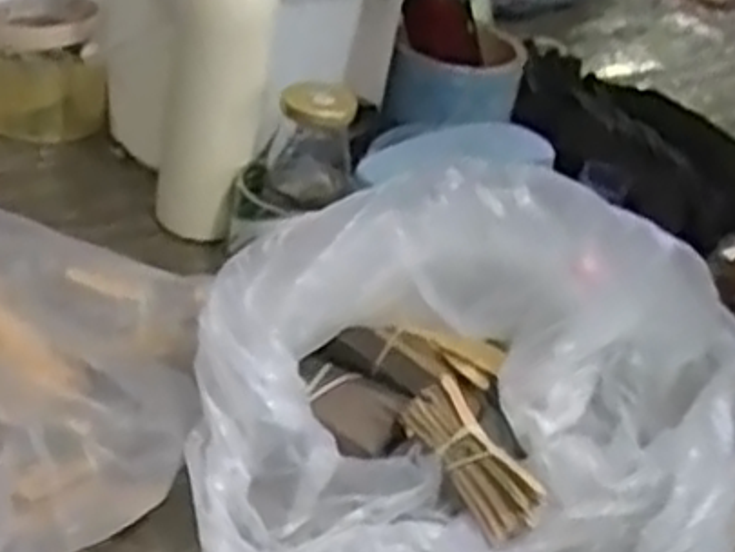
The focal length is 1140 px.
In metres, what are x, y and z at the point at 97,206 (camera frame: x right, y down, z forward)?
(-0.197, -0.051, 0.821)

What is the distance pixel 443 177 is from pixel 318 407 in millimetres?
149

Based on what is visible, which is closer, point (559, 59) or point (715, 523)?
point (715, 523)

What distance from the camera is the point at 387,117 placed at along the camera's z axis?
87.0 cm

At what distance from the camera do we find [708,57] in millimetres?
1244

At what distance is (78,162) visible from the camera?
0.88 m

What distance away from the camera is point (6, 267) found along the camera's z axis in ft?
2.03

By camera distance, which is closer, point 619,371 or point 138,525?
point 138,525

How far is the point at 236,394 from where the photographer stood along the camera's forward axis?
554 mm

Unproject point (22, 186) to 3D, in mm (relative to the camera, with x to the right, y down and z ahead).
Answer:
(-251, -66, 817)

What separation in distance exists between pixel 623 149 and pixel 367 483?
17.30 inches

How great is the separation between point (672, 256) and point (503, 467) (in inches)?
5.23

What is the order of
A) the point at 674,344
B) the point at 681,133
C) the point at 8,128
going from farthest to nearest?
the point at 681,133 → the point at 8,128 → the point at 674,344

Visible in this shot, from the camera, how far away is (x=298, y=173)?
2.536ft

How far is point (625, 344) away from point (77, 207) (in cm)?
40.9

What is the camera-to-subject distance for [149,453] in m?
0.53

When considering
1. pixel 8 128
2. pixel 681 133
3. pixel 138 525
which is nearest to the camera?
pixel 138 525

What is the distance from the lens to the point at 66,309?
0.60 metres

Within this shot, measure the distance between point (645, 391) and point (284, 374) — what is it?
199 mm

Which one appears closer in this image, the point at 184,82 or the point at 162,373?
the point at 162,373

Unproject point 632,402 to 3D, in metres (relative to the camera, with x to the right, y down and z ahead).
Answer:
(0.139, 0.068, 0.623)

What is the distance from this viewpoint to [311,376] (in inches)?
25.23

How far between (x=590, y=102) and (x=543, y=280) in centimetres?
42.5
